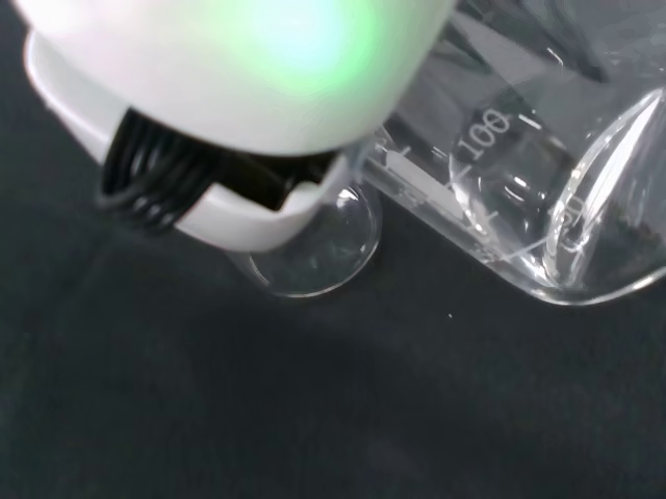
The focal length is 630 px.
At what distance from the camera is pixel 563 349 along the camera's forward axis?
0.215 m

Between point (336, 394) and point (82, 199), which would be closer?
point (336, 394)

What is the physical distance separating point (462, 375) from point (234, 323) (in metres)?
0.090

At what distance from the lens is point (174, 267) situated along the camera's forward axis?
0.880ft

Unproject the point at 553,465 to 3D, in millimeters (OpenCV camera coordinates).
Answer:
(68, 67, 201)

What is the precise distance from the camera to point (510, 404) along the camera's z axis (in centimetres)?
21.2

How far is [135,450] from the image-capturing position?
9.31 inches

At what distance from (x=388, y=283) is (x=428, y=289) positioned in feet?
0.050

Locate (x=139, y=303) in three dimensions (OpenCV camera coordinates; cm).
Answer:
(-8.1, 2.2, 26.5)

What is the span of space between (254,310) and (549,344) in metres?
0.110

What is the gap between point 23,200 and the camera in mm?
306

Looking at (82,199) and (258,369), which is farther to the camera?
(82,199)

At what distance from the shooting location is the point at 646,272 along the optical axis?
0.213 meters

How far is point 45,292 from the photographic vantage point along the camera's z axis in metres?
0.279

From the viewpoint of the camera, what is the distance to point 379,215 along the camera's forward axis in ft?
0.837

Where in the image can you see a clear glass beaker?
(530, 183)

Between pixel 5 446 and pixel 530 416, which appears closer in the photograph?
pixel 530 416

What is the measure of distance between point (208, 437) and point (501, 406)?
0.104m
